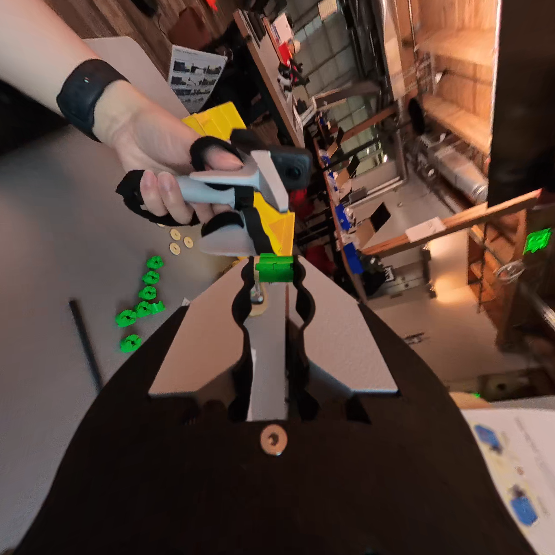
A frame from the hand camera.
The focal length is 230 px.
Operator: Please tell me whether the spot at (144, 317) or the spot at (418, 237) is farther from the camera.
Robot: the spot at (418, 237)
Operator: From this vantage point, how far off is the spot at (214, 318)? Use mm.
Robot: 88 millimetres
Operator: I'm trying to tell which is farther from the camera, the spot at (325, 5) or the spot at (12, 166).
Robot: the spot at (325, 5)
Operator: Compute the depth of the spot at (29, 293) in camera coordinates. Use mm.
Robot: 187 millimetres
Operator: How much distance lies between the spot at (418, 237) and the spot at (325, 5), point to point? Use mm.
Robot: 4878 millimetres
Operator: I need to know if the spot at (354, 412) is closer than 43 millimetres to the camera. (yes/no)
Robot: no
